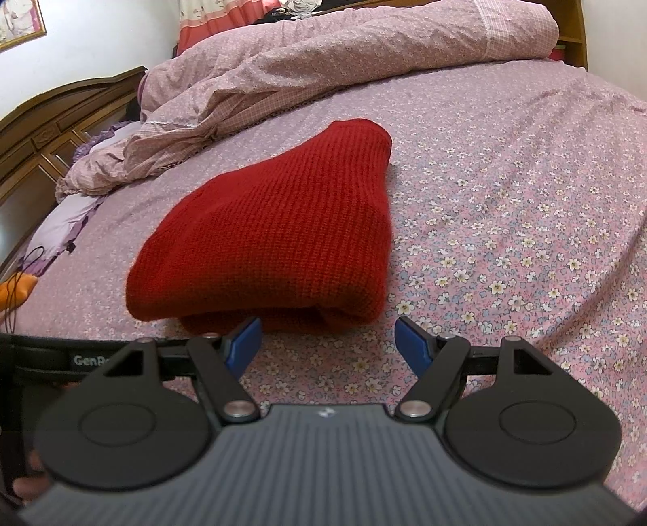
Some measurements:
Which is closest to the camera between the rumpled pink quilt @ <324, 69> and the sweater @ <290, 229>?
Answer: The sweater
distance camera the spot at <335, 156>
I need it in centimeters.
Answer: 23.7 centimeters
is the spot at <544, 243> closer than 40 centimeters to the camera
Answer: Yes
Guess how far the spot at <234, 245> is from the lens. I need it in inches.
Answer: 7.4 inches
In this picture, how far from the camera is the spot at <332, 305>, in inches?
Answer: 6.8 inches
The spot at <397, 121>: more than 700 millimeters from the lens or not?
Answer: No
